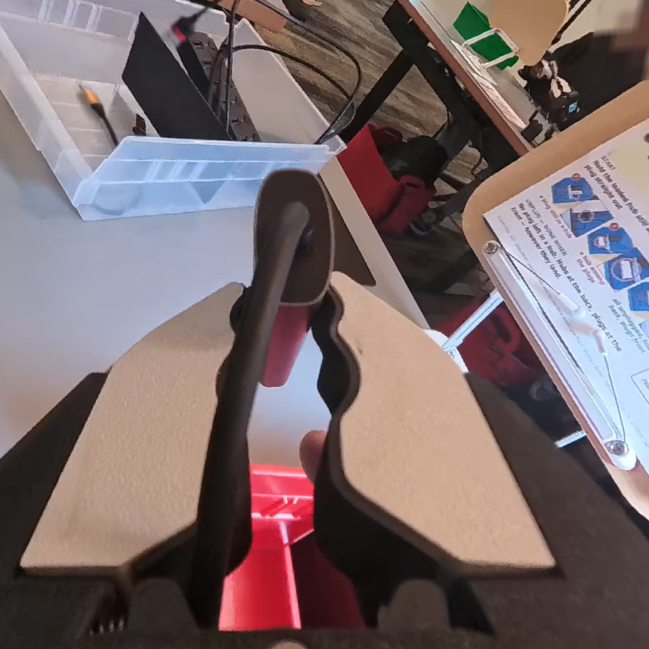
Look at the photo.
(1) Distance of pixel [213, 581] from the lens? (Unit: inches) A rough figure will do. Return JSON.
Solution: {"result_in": 3}
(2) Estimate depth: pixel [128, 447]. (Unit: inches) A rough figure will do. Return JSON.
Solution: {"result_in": 3}
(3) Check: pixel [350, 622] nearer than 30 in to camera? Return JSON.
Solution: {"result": true}
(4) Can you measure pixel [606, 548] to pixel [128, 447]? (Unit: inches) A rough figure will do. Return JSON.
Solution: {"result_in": 3}
